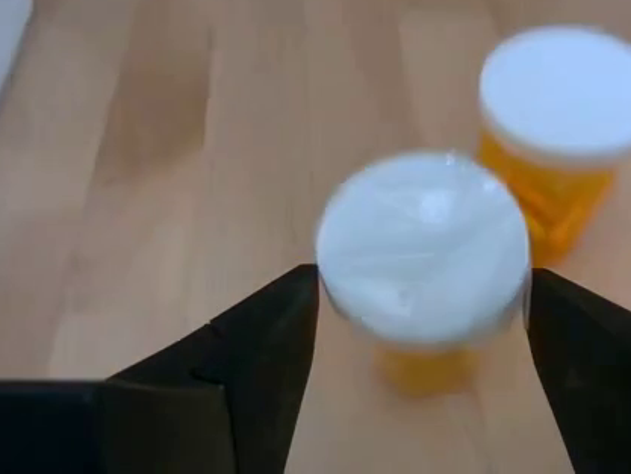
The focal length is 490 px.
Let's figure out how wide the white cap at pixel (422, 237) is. 4.2 centimetres.
